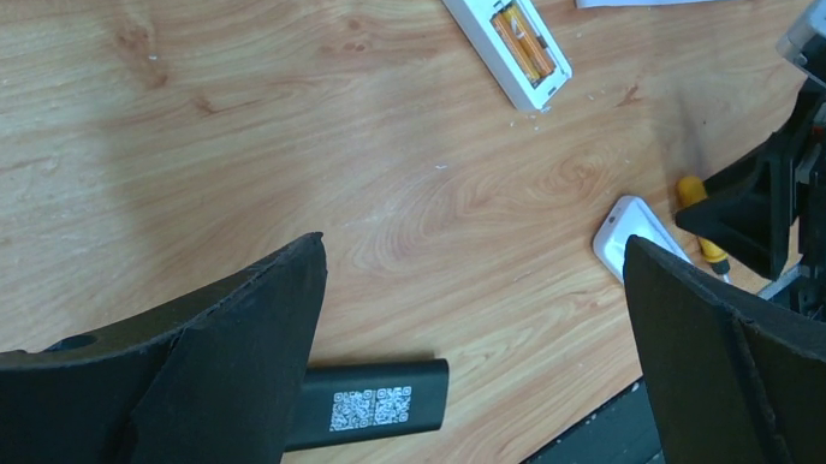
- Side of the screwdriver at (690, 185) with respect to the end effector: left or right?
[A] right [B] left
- A
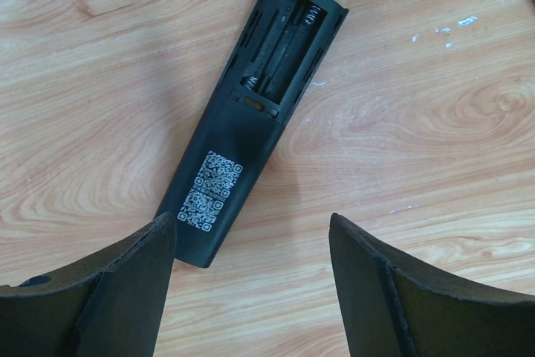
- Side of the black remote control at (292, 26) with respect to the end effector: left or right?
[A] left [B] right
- B
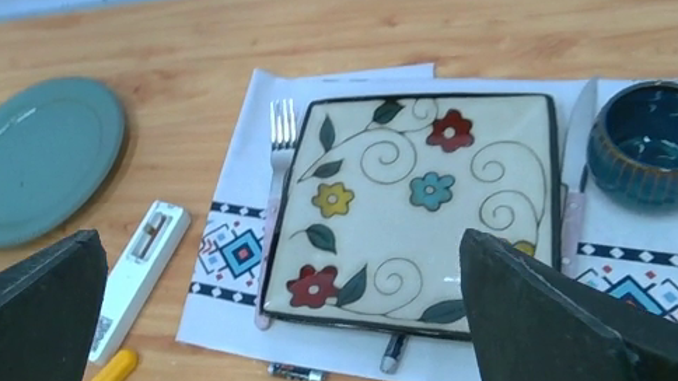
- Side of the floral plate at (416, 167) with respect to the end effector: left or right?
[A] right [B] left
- A
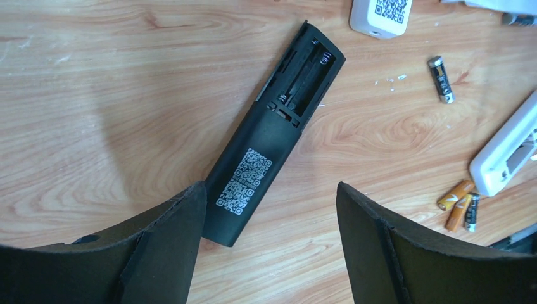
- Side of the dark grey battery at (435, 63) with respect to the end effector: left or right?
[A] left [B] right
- B
